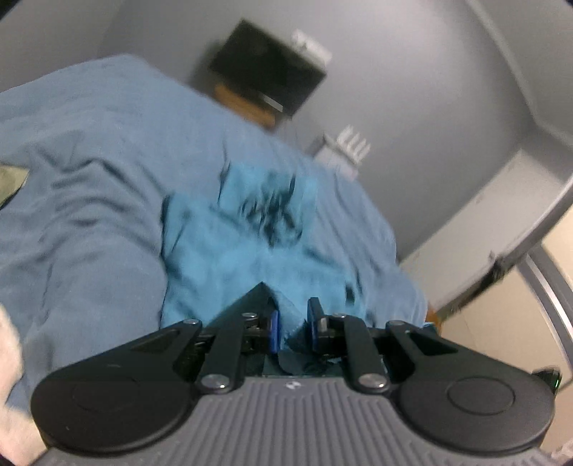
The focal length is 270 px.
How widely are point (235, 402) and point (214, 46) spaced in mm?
2372

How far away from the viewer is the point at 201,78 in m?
1.830

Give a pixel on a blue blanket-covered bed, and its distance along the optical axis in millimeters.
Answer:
(90,201), 358 millimeters

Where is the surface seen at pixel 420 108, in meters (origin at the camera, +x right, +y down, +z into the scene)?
(1.189, -1.248, 2.099)

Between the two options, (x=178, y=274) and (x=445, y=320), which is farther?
(x=445, y=320)

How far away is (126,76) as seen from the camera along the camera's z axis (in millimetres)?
749

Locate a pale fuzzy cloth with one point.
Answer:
[10, 359]

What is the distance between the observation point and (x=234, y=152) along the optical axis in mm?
919

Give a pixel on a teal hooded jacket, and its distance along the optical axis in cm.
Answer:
[233, 258], 59.2 cm

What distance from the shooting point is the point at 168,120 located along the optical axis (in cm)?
76.4

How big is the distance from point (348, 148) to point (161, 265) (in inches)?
88.28

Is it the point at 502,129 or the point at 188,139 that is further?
the point at 502,129

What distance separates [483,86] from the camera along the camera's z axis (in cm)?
189.3

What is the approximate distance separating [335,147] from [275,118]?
0.593 metres

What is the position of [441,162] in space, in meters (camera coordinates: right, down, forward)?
(1.568, -0.833, 2.470)

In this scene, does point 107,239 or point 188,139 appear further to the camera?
point 188,139

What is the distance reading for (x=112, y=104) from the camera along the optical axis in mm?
598

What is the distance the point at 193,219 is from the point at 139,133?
0.339 meters

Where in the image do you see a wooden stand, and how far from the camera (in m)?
(243, 105), 1.737 m

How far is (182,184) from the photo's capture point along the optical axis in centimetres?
61.9

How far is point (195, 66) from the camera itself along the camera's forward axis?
5.753 ft
